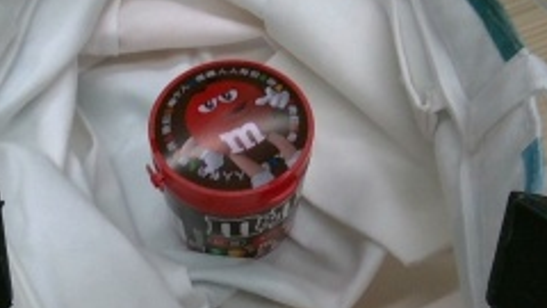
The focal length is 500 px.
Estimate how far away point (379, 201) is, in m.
0.23
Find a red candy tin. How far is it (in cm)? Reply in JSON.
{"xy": [233, 128], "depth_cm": 18.8}
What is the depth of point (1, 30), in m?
0.24
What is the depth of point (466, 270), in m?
0.16
